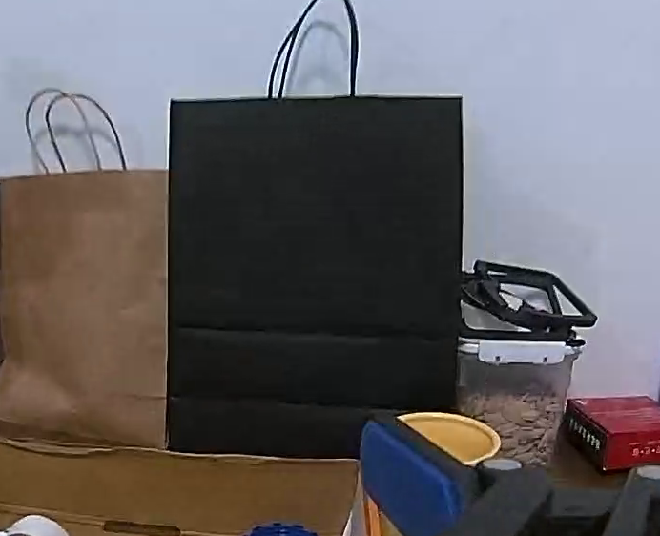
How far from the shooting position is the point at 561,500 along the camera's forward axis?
0.302ft

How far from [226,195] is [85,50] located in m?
0.25

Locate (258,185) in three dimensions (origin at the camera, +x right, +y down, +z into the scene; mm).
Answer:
(-59, -69, 597)

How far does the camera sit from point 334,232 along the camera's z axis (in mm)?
593

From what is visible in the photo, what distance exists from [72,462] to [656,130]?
0.62 meters

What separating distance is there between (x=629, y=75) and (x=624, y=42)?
1.31 inches

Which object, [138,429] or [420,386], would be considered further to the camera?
[138,429]

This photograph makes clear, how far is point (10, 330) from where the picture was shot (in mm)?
701

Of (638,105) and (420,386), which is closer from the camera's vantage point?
(420,386)

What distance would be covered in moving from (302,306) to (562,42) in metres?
0.36

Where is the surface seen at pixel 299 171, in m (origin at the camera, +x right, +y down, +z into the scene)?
(-0.025, -0.080, 0.590)

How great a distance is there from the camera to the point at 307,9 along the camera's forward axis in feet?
2.19

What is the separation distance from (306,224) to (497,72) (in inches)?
9.88

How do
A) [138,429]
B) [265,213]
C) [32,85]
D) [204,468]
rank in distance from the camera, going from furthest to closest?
[32,85] → [138,429] → [265,213] → [204,468]

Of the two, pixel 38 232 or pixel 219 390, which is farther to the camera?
pixel 38 232

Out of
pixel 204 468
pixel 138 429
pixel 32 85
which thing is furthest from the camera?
pixel 32 85

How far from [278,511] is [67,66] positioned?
1.645ft

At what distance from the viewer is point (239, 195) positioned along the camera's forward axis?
0.60m

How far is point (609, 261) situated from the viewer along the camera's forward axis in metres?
0.69

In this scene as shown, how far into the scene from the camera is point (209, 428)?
62.8cm

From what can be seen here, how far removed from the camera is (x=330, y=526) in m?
0.50

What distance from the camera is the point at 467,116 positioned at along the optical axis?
67.7cm

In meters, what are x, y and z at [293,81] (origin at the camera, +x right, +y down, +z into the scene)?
(-0.032, -0.182, 0.683)
